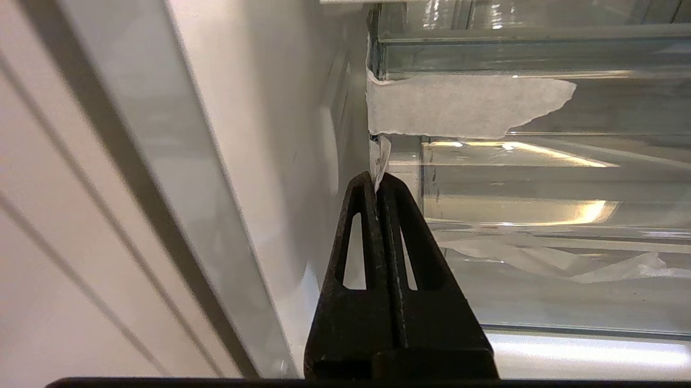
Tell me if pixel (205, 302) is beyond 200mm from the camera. yep
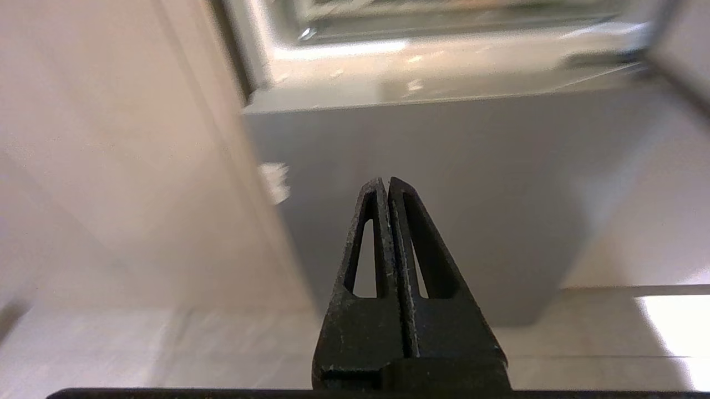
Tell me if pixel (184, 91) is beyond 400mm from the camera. yep
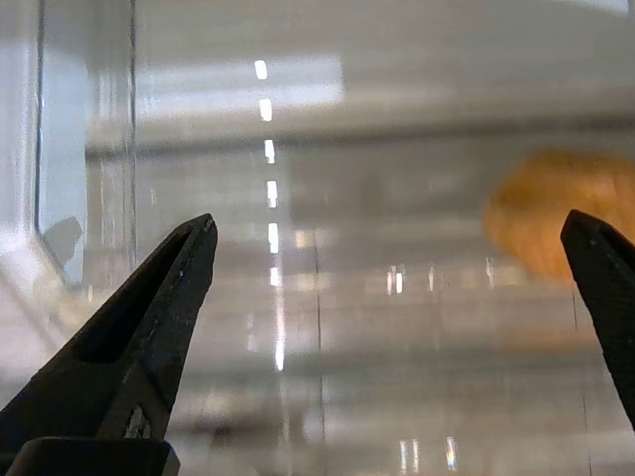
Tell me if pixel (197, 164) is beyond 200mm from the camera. yep
